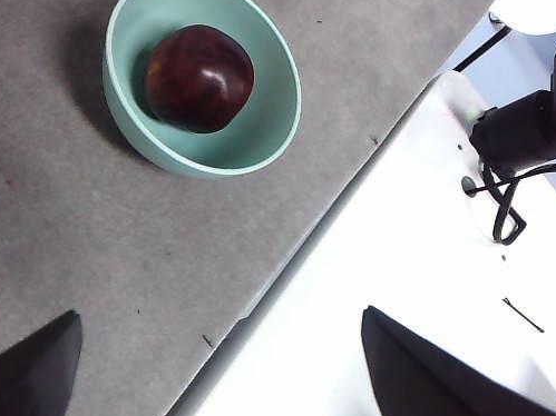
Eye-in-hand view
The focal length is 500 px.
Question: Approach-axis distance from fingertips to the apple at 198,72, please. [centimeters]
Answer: 17.7 cm

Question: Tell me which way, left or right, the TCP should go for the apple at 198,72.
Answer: Left

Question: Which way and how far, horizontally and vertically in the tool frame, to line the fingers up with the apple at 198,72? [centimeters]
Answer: 1.4 cm to the left, 4.0 cm up

